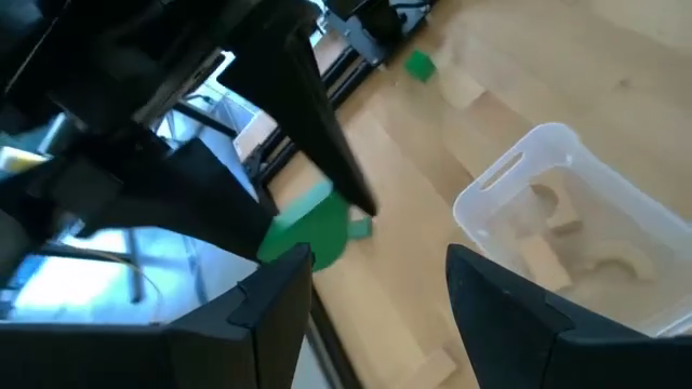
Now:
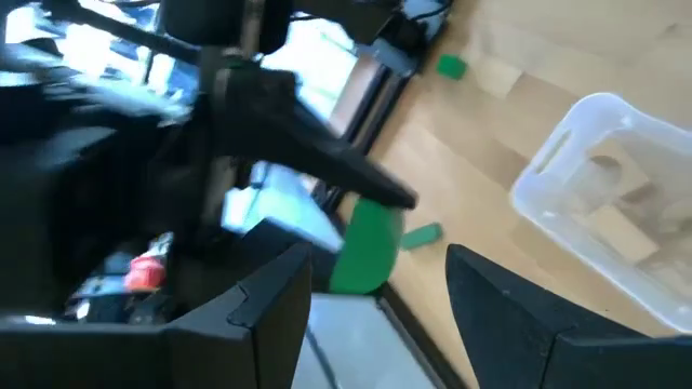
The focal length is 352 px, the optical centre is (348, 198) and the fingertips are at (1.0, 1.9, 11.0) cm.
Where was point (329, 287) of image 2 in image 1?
[257, 254]
